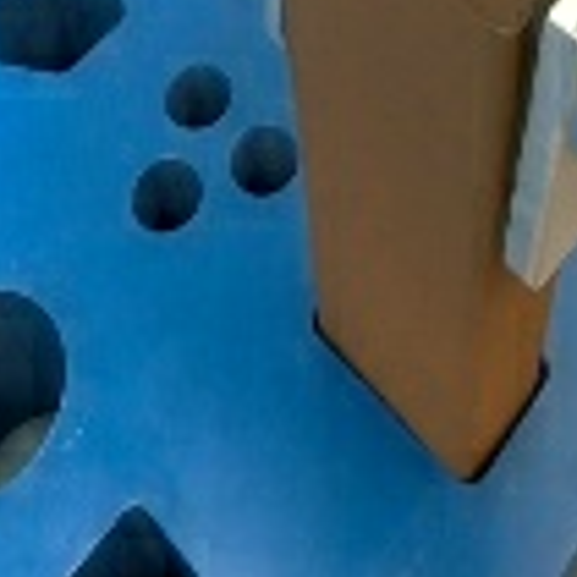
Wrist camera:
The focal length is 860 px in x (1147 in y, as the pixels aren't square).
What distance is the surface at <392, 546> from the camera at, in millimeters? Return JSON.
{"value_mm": 183}
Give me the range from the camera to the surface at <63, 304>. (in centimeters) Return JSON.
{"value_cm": 21.7}
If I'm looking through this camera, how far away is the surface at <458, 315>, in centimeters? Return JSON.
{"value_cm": 15.5}
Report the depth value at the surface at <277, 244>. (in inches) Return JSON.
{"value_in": 8.6}
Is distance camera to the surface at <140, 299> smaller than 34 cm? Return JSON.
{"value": true}
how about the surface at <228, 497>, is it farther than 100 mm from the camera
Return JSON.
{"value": true}
